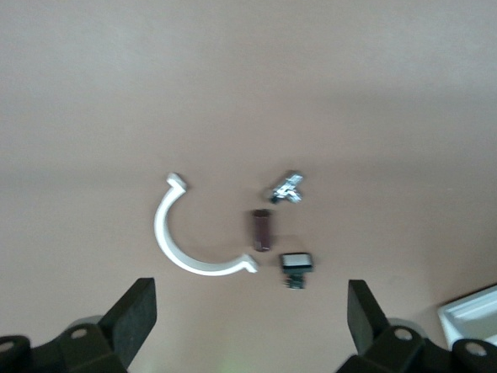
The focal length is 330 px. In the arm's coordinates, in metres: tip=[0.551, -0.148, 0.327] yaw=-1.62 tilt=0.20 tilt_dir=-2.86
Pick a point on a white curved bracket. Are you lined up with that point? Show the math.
White curved bracket: at (177, 255)
Spot straight below the gripper: (250, 155)
Error right in the image ≈ -0.120 m
Error up in the image ≈ -0.154 m
Image right, in the arm's axes = (cos(yaw), sin(yaw)) = (cos(-1.62), sin(-1.62)) = (-0.049, -0.999)
Image up, in the arm's axes = (-sin(yaw), cos(yaw)) = (0.999, -0.049)
Move = error right × image right + error up × image up = -0.120 × (-0.049, -0.999) + (-0.154) × (0.999, -0.049) = (-0.148, 0.127) m
New position = tip + move = (0.551, -0.148) + (-0.148, 0.127) = (0.403, -0.021) m
Length of the move = √((-0.148)² + 0.127²) = 0.195 m
Lined up (within 0.02 m)? 0.195 ≥ 0.02, so no
